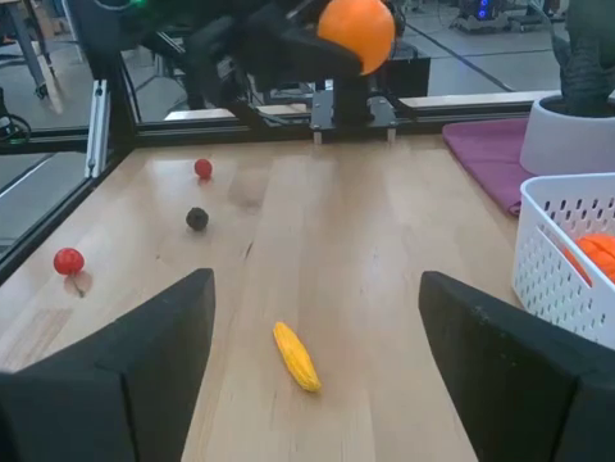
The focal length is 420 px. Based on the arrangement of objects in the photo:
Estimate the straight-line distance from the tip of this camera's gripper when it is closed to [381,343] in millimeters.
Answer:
210

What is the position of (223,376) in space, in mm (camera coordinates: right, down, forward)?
(-58, 100, 282)

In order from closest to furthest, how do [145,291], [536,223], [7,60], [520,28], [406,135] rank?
[536,223]
[145,291]
[406,135]
[7,60]
[520,28]

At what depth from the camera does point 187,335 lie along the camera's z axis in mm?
85

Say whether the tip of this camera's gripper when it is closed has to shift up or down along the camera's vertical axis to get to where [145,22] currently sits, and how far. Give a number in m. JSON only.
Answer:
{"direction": "up", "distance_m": 0.172}

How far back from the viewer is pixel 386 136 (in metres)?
0.63

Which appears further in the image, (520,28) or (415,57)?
(520,28)

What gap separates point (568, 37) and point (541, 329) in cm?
46.2

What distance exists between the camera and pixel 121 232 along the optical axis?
447mm

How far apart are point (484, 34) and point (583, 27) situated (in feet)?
16.70

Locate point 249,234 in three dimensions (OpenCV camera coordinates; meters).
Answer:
(-0.062, 0.003, 0.432)

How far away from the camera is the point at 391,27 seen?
293 millimetres

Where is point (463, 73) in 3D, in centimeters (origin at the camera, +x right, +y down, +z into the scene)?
(131.8, -133.7, 360.5)

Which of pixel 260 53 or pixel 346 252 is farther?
pixel 346 252

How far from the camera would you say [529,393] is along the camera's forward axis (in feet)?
0.23

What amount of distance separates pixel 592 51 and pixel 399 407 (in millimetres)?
396

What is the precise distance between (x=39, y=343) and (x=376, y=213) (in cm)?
33.7

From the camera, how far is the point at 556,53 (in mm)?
450

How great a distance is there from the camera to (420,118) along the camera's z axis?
25.47 inches

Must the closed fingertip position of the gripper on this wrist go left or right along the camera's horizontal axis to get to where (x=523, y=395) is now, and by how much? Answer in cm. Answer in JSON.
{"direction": "right", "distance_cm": 3.4}

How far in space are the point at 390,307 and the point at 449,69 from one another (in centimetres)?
392.3

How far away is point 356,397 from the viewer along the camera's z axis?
26.7 centimetres

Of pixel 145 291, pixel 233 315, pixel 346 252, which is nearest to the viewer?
pixel 233 315

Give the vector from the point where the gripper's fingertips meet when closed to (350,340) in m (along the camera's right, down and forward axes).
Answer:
(0.029, 0.062, 0.197)

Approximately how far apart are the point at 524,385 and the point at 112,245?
0.43m

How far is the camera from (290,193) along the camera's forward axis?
50.5 centimetres

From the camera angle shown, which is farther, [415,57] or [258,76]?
[415,57]
